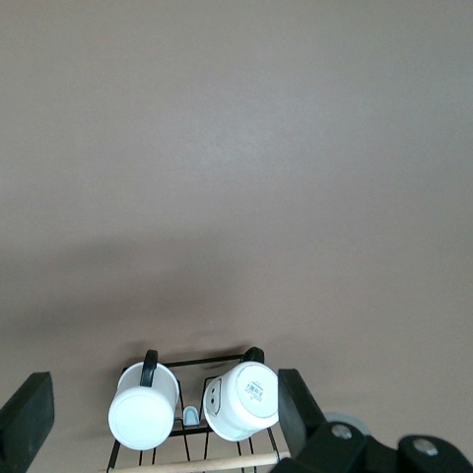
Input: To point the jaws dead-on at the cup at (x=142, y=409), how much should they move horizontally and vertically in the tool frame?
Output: 5.1 centimetres left and 20.1 centimetres down.
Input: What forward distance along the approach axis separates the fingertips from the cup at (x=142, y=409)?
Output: 31.0 centimetres.
